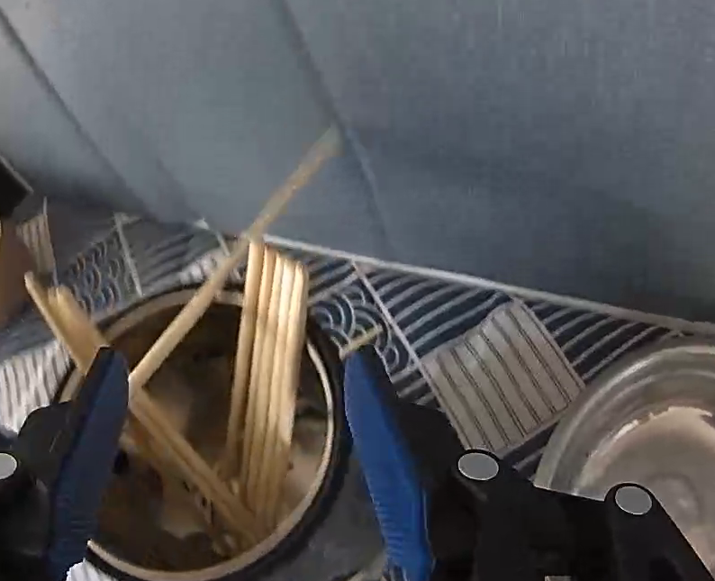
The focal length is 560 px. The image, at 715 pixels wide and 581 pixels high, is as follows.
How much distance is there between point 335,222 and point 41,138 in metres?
0.249

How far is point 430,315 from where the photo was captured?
13.36 inches

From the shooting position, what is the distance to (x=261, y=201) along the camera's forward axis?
0.340 meters

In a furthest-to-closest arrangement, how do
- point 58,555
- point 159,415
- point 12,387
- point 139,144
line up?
point 12,387
point 139,144
point 159,415
point 58,555

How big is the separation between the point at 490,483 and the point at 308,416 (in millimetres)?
120

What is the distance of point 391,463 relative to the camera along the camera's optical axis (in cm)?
9.1

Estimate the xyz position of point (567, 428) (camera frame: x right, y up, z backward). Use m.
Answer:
(0.105, -0.068, -0.252)

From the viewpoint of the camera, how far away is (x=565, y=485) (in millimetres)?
253

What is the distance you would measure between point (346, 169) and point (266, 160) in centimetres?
4.8

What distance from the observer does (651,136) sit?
187 millimetres

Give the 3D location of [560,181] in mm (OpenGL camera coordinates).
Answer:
(91, 44, -230)

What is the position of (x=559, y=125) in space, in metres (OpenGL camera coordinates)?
(0.082, 0.061, -0.202)

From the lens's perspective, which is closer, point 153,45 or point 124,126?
point 153,45

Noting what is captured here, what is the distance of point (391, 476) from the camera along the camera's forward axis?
0.091m

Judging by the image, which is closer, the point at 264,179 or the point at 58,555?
the point at 58,555

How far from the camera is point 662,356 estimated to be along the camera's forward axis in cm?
25.5

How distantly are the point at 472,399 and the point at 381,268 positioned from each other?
4.14 inches

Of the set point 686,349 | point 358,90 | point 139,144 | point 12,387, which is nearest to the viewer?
point 358,90

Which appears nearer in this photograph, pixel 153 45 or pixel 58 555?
pixel 58 555

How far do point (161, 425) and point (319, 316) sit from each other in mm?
173

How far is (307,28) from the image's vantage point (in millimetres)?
200

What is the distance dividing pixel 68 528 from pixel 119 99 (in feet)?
0.934

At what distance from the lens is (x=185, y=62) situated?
24.2 cm
